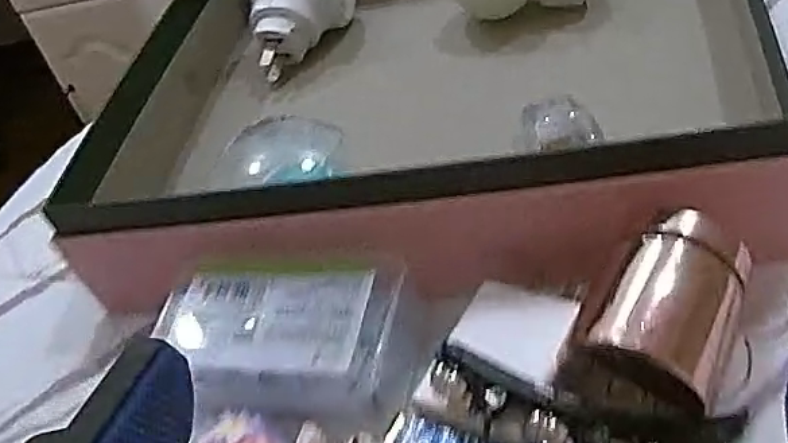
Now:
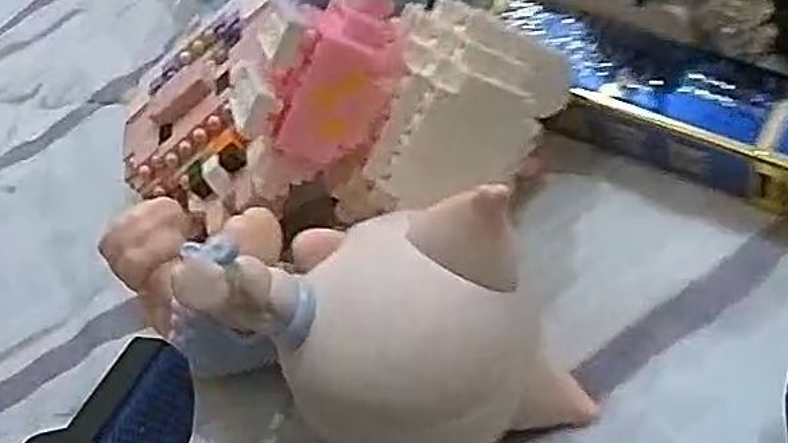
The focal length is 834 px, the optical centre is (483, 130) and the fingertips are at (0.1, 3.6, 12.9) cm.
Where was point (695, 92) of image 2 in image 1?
out of view
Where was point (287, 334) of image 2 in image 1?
out of view
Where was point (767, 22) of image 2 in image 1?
[567, 438]
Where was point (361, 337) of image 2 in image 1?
out of view
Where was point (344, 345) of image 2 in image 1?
out of view
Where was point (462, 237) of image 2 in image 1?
out of view
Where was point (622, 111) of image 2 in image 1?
out of view
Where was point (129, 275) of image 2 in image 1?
out of view
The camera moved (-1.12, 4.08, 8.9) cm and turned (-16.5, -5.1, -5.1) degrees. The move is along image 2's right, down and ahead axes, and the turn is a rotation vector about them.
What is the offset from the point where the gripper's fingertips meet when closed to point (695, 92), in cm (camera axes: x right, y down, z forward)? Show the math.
In image 1: out of view, so can't triangulate
Depth by eye ≈ 14.5 cm
Right of the camera = (x - centre x) · depth / focal length = (695 - 483) · 14.5 / 834 = 3.7 cm
Down from the camera = (y - centre y) · depth / focal length = (92 - 130) · 14.5 / 834 = -0.7 cm
Offset = (right, down, depth) - fingertips = (3.7, -0.7, 14.5) - (0.1, 3.6, 12.9) = (3.6, -4.3, 1.6) cm
Between the fingers? no
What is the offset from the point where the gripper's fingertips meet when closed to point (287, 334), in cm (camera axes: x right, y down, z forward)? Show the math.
In image 1: out of view, so can't triangulate
Depth by eye ≈ 11.2 cm
Right of the camera ≈ -2.7 cm
Down from the camera ≈ 2.9 cm
Offset = (right, down, depth) - fingertips = (-2.7, 2.9, 11.2) - (0.1, 3.6, 12.9) = (-2.8, -0.7, -1.7) cm
Between the fingers? maybe
